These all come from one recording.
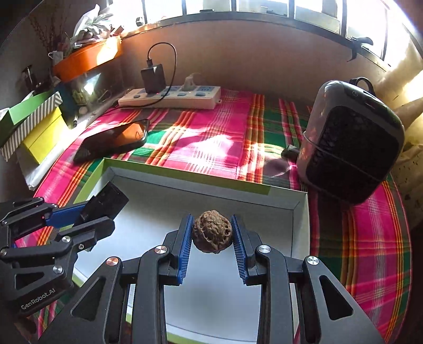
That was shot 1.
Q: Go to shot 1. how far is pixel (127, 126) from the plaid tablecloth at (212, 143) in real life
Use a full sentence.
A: As the crow flies, the plaid tablecloth at (212, 143) to pixel (127, 126) is 170mm.
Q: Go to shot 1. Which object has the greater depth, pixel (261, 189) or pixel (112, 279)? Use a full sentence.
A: Of pixel (261, 189) and pixel (112, 279), the more distant from the viewpoint is pixel (261, 189).
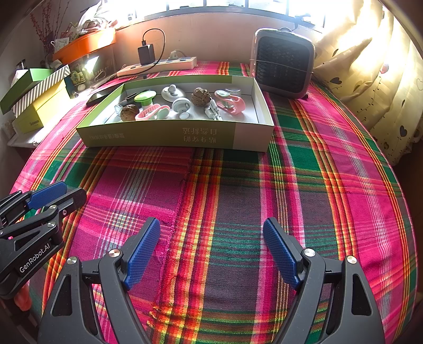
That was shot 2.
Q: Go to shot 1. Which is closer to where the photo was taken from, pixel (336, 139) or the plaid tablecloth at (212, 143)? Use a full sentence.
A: Between the plaid tablecloth at (212, 143) and pixel (336, 139), the nearer to the camera turns out to be pixel (336, 139).
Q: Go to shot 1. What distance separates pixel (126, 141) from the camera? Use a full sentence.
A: The scene depth at pixel (126, 141) is 240mm.
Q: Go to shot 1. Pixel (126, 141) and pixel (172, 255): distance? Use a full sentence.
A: The segment joining pixel (126, 141) and pixel (172, 255) has a length of 226mm.
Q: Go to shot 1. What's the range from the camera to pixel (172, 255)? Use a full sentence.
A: The range from the camera to pixel (172, 255) is 76mm.
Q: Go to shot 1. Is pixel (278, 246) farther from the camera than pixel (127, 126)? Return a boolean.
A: false
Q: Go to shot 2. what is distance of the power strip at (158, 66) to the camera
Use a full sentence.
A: The range from the camera to the power strip at (158, 66) is 373mm.
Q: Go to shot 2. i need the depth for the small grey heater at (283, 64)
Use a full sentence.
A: The camera sees the small grey heater at (283, 64) at a depth of 212mm.
